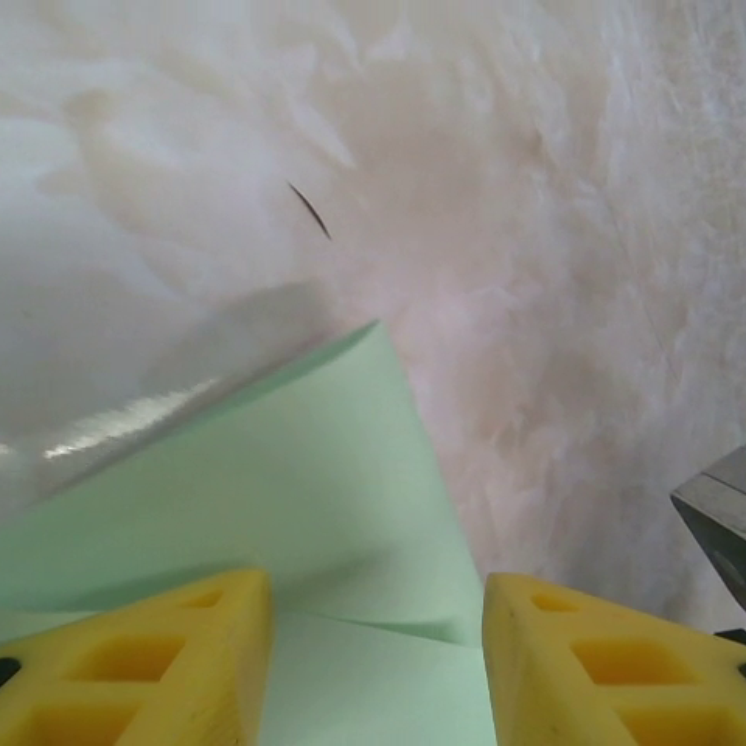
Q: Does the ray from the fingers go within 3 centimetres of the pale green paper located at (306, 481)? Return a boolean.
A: true
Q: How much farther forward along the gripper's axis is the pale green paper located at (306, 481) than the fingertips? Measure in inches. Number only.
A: 0.8
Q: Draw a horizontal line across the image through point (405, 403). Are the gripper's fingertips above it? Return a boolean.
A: false
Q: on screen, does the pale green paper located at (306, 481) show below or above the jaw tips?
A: above
